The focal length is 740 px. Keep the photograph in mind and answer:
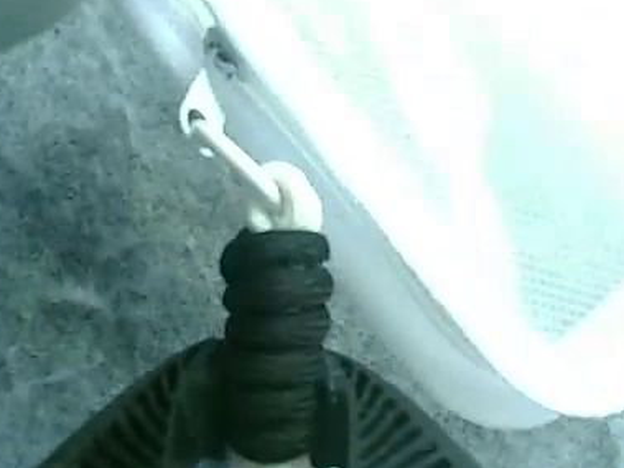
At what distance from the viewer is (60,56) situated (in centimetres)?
18.4

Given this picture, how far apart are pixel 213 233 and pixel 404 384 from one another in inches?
2.29

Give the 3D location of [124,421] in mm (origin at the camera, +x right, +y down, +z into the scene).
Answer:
(-26, 26, 102)

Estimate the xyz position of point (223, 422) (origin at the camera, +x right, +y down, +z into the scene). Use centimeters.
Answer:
(-1.4, 3.0, 11.7)

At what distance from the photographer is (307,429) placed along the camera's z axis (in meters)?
0.12

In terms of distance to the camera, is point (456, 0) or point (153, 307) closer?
point (153, 307)

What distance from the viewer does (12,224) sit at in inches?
6.70

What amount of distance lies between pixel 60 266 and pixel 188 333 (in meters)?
0.03

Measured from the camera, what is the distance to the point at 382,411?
4.28 inches

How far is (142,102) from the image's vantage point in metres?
0.18

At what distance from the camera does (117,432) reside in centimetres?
10.0

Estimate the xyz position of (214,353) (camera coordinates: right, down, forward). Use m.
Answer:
(-0.016, 0.020, 0.122)

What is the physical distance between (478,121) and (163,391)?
10.8 centimetres

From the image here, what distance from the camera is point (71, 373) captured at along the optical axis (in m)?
0.16

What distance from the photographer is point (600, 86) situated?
199 millimetres

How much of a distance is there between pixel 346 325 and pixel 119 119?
7.5 centimetres

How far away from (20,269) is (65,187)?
22 millimetres

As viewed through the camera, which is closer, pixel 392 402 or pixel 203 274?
pixel 392 402

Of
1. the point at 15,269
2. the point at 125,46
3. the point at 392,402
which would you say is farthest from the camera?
the point at 125,46

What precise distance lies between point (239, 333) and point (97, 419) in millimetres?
25

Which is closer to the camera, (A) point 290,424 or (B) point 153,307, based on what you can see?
(A) point 290,424

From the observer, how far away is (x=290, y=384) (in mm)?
114

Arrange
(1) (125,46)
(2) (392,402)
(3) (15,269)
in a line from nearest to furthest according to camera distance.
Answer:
1. (2) (392,402)
2. (3) (15,269)
3. (1) (125,46)
